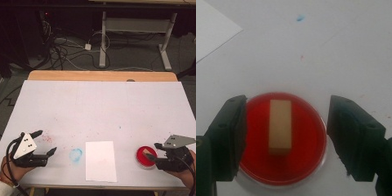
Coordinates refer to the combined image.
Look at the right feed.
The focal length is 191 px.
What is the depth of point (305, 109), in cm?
16.1
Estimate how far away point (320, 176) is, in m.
0.15
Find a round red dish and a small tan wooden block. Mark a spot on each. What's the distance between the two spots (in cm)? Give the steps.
Round red dish: pixel (306, 136), depth ≈ 15.1 cm
Small tan wooden block: pixel (280, 127), depth ≈ 12.8 cm
Difference in the image plane ≈ 2.4 cm
Depth difference = 15.1 − 12.8 = 2.3 cm
Straight-line distance = √(difference in the image plane² + depth difference²) = √(2.4² + 2.3²) = 3.3 cm
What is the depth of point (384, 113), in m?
0.18
